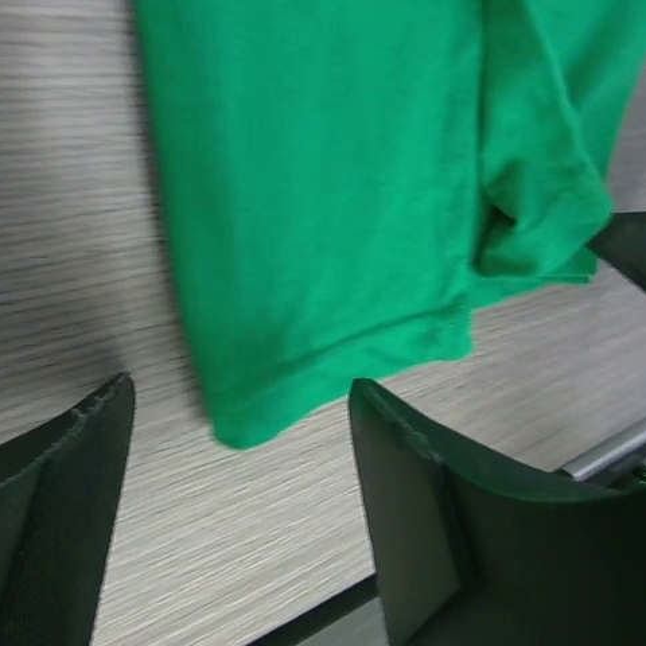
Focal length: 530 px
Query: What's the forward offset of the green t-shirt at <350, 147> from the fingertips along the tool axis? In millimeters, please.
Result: 59 millimeters
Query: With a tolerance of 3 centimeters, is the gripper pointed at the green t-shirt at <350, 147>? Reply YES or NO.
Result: NO
